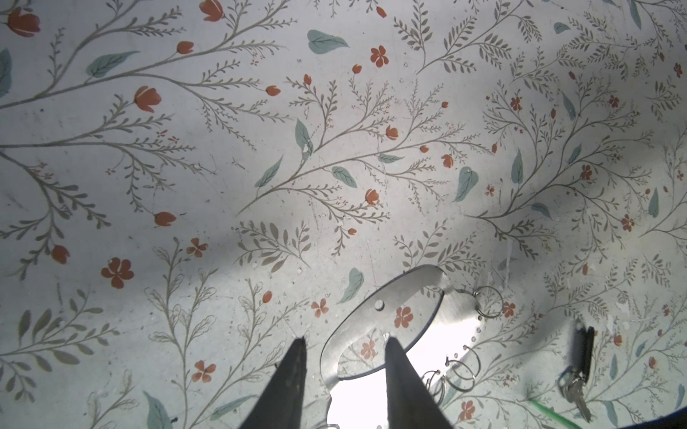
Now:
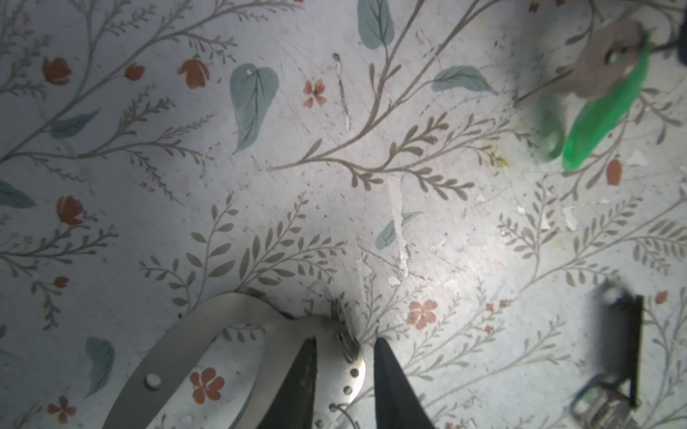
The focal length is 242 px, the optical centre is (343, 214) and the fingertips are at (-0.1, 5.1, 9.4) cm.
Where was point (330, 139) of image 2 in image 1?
[491, 212]
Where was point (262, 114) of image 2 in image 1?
[468, 190]
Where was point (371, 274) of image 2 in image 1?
[492, 281]
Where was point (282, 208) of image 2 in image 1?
[465, 235]
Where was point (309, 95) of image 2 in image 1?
[488, 190]
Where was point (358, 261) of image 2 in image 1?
[489, 273]
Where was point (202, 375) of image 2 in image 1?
[403, 310]
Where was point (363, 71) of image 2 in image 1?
[509, 190]
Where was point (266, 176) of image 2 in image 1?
[462, 217]
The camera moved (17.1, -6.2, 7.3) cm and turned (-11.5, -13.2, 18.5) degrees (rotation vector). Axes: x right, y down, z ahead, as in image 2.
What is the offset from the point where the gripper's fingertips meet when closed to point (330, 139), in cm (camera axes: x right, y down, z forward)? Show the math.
Match in image 1: (491, 212)
Lens distortion: small
With the camera's turn undone = (491, 212) rotated by (11.5, 13.2, -18.5) degrees = (571, 88)
Shift in x = 571 - 330 = 241 px
Pixels from centre = 571 - 343 = 228 px
Depth = (focal length * move right - pixels from centre * move ahead) / shift = (242 * 17.1 - 228 * 7.3) / 241 = (4138.2 - 1664.4) / 241 = 2473.8 / 241 = 10.3 cm
Right of the camera ≈ -0.6 cm
Down from the camera ≈ -3.0 cm
From the fingertips = (right, down, depth) - fingertips = (-0.6, -3.0, 10.3) - (-0.1, 5.1, 9.4) = (-0.5, -8.1, 0.9) cm
Between the fingers? no
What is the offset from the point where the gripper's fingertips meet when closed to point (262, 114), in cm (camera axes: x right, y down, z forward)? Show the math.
Match in image 1: (468, 190)
Lens distortion: small
With the camera's turn undone = (468, 190) rotated by (11.5, 13.2, -18.5) degrees = (533, 72)
Shift in x = 533 - 262 = 271 px
Pixels from centre = 533 - 343 = 190 px
Depth = (focal length * move right - pixels from centre * move ahead) / shift = (242 * 17.1 - 190 * 7.3) / 271 = (4138.2 - 1387) / 271 = 2751.2 / 271 = 10.2 cm
Right of the camera ≈ -3.4 cm
Down from the camera ≈ -3.9 cm
From the fingertips = (right, down, depth) - fingertips = (-3.4, -3.9, 10.2) - (-0.1, 5.1, 9.4) = (-3.3, -9.0, 0.8) cm
Between the fingers? no
